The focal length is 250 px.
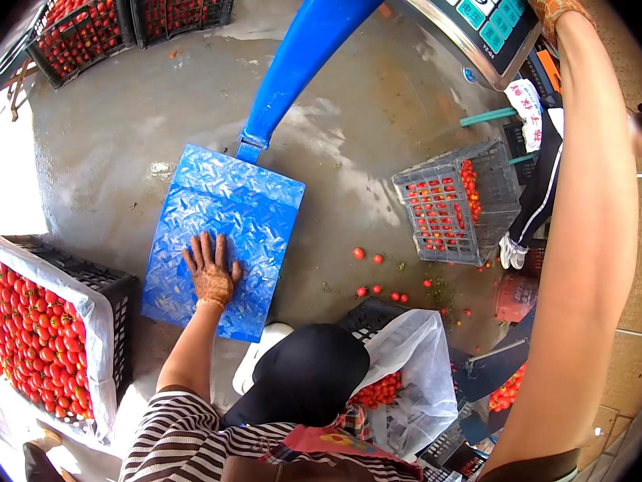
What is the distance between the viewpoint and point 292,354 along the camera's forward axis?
1.159 ft

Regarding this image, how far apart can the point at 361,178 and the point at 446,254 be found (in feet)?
1.24

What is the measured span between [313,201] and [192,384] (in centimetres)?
55.3

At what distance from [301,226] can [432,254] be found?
47.5 centimetres

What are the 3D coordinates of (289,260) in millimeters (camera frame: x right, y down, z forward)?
(-87, 54, 680)

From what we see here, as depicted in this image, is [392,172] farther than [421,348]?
Yes

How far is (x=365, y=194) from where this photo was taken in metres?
0.77

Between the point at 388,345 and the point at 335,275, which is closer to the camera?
the point at 388,345

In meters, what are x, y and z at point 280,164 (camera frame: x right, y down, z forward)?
(-0.113, -0.214, 0.659)

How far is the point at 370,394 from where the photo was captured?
2.447ft

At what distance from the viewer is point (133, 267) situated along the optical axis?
49.2 cm

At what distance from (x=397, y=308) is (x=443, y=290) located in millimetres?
412

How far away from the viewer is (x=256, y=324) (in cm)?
53.4

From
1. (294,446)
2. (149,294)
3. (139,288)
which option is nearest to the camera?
(294,446)

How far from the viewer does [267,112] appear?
38.2 centimetres

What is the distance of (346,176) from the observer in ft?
2.43

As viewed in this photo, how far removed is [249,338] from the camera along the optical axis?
52.9 centimetres

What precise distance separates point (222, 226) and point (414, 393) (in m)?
0.84

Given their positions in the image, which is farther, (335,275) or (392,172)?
(392,172)

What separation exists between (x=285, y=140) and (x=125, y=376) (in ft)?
2.69

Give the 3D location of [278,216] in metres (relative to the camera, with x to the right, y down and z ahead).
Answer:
(-0.095, -0.056, 0.548)

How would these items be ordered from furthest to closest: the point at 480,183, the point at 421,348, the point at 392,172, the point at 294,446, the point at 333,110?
the point at 480,183
the point at 392,172
the point at 333,110
the point at 421,348
the point at 294,446

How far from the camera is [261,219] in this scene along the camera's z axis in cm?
53.0
